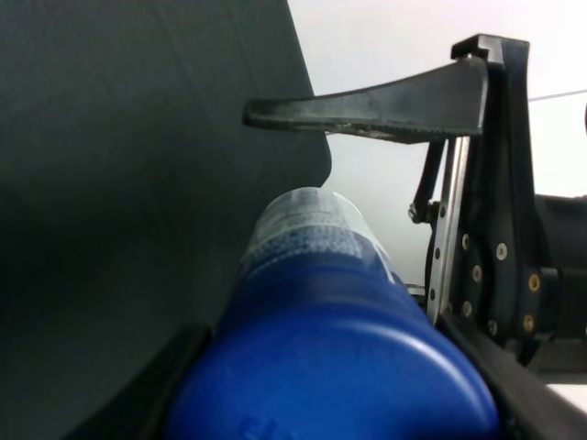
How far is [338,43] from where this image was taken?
627mm

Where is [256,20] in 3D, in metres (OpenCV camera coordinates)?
(-0.031, -0.168, 0.479)

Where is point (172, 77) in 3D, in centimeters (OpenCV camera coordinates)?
(-8.1, -9.5, 38.1)

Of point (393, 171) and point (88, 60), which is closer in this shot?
point (88, 60)

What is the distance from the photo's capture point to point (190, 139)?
39.5 centimetres

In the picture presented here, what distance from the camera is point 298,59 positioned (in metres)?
0.547

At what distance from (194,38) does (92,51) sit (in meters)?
0.100

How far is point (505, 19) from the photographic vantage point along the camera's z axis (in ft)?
1.945

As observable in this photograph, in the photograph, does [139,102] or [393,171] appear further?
[393,171]

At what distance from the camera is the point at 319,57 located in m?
0.643

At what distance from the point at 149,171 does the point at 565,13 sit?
47.0cm

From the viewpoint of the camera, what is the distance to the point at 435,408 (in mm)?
81

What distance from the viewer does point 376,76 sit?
663 millimetres

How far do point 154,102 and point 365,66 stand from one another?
1.164 feet

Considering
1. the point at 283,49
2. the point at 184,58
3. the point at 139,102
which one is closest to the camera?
the point at 139,102

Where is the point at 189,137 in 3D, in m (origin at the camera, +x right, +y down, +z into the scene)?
(-0.073, -0.056, 0.394)

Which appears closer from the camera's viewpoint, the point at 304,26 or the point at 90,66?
the point at 90,66

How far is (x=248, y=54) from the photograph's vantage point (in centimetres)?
46.5

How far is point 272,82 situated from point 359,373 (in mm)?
443

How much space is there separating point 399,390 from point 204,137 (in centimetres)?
34.7

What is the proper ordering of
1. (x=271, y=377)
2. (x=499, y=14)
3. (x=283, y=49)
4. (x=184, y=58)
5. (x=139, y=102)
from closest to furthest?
1. (x=271, y=377)
2. (x=139, y=102)
3. (x=184, y=58)
4. (x=283, y=49)
5. (x=499, y=14)

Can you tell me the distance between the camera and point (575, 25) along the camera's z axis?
59.0 centimetres
